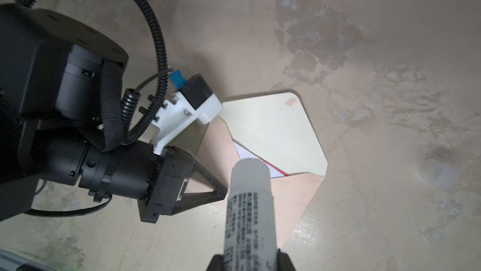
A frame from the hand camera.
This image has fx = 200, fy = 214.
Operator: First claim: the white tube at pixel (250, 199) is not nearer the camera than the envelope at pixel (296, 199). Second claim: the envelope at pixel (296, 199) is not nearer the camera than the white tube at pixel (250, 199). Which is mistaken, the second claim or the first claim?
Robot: the first claim
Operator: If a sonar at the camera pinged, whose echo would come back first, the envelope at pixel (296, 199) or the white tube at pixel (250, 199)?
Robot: the white tube
